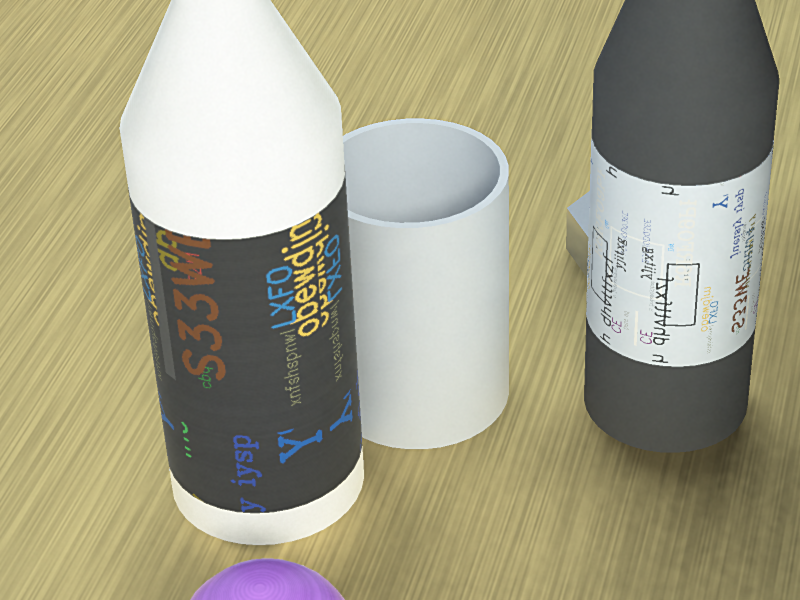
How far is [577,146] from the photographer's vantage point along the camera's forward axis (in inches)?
33.46

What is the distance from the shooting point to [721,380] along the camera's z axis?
676 mm

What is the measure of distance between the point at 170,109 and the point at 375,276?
113mm

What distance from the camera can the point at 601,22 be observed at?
93.5cm

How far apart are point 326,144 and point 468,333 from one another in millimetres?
115

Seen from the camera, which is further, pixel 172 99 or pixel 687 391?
pixel 687 391

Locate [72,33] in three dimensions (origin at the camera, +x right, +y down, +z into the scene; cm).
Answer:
(-16.0, -13.0, 94.4)

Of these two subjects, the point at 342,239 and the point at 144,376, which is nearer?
the point at 342,239

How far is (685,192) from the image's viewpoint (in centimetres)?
62.3

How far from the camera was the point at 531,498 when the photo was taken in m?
0.68

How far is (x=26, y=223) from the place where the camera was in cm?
81.8

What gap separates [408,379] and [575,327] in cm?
9.8

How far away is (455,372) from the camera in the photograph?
26.73 inches

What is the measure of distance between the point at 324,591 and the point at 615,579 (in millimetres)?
116

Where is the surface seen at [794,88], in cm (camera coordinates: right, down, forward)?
(17.9, -9.6, 88.1)

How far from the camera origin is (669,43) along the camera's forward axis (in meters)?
0.60

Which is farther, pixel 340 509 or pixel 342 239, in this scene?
pixel 340 509
